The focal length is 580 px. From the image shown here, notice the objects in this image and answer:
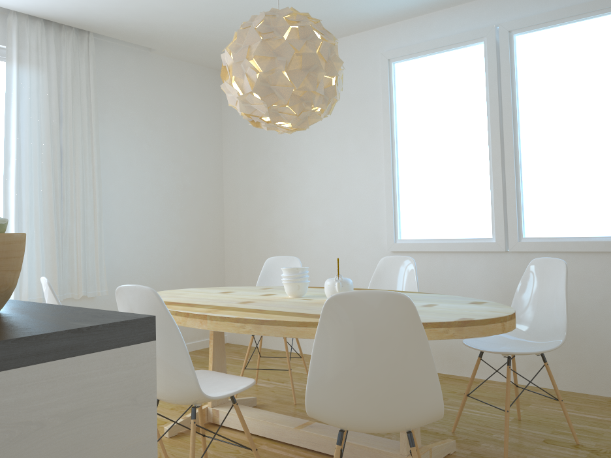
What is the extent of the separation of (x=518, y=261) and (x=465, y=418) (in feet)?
3.92

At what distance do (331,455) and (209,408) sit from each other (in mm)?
840

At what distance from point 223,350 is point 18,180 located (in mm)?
2026

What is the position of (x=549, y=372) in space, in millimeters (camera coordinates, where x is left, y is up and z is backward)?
(-1215, -713, -2901)

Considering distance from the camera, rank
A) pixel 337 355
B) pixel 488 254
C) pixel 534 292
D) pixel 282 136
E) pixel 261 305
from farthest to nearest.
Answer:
pixel 282 136 > pixel 488 254 > pixel 534 292 > pixel 261 305 > pixel 337 355

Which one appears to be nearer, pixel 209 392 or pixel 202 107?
pixel 209 392

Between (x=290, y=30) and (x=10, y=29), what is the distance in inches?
99.7

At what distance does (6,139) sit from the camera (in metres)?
4.09

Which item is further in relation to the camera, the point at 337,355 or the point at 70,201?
the point at 70,201

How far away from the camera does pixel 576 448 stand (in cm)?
282

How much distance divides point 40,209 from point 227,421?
2.14 m

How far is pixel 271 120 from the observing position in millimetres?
2842

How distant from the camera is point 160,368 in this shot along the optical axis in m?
2.15

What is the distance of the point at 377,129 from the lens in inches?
182

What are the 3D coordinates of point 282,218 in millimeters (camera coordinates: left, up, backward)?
(211, 94, -5261)

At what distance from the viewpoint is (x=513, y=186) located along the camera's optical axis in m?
3.90

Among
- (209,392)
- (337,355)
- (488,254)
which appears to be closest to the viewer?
(337,355)

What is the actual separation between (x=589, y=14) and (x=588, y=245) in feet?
4.81

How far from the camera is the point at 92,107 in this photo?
14.9ft

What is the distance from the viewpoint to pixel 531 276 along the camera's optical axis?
3167mm

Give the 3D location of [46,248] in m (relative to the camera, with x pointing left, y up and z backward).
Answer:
(1.88, -0.14, -4.21)

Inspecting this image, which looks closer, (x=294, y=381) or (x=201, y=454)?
(x=201, y=454)

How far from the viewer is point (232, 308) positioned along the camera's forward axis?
2.73m
